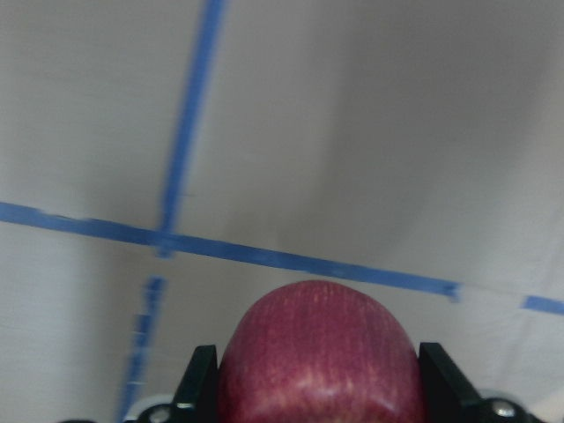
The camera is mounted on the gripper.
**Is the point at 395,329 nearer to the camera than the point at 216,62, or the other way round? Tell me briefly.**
The point at 395,329, I think.

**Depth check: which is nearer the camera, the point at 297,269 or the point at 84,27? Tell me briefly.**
The point at 84,27, it seems.

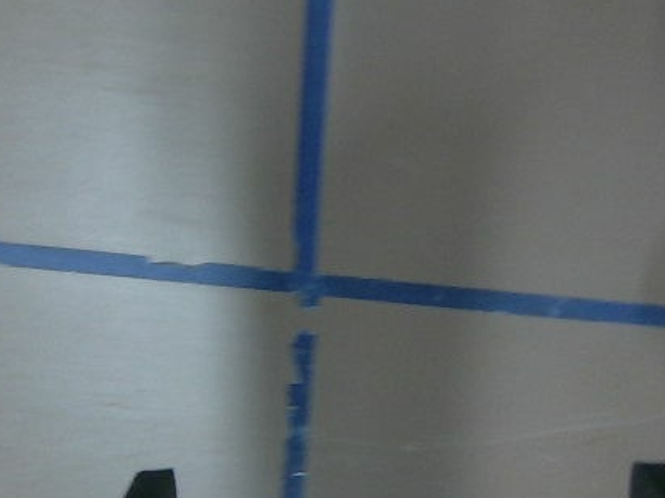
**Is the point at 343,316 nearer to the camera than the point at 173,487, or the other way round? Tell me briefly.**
The point at 173,487, I think.

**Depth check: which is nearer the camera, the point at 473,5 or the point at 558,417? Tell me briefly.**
The point at 473,5, it seems.

